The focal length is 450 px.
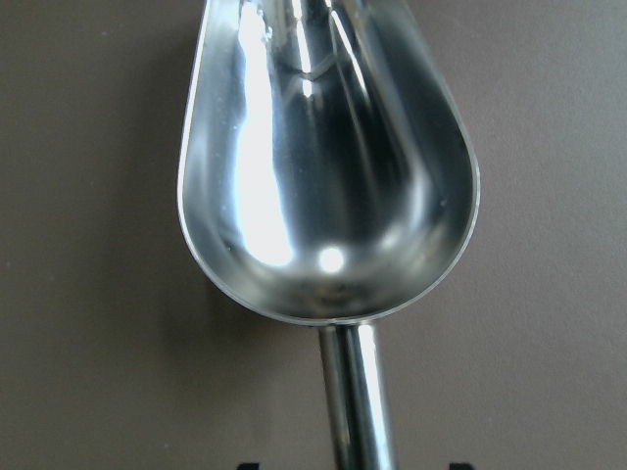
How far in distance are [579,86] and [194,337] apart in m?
0.190

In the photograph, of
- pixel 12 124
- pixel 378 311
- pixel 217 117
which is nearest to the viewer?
pixel 378 311

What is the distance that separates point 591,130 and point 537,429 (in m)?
0.123

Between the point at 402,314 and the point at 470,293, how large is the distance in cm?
2.9

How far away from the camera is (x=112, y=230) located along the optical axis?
7.36 inches

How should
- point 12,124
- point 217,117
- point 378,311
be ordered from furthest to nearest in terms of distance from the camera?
point 12,124 → point 217,117 → point 378,311

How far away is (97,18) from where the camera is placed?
0.646 ft

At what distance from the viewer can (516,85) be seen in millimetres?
190

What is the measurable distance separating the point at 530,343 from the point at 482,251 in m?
0.041

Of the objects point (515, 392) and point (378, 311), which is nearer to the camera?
point (378, 311)

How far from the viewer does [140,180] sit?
0.620 ft

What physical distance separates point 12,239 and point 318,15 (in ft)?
0.518

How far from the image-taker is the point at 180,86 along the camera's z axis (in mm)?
193

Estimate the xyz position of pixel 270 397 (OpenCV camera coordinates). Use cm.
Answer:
(-1.7, 6.5, 17.9)

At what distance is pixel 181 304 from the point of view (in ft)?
0.602

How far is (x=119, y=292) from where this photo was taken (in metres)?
0.184

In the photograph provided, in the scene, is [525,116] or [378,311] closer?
[378,311]

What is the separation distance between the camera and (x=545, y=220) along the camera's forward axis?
0.184m

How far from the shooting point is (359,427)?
16.1 cm

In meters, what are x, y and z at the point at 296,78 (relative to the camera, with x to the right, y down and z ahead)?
(-0.007, -0.063, 0.185)

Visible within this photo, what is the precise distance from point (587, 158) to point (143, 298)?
0.626 feet

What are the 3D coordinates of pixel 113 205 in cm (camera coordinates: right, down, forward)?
(-8.4, -1.2, 18.8)
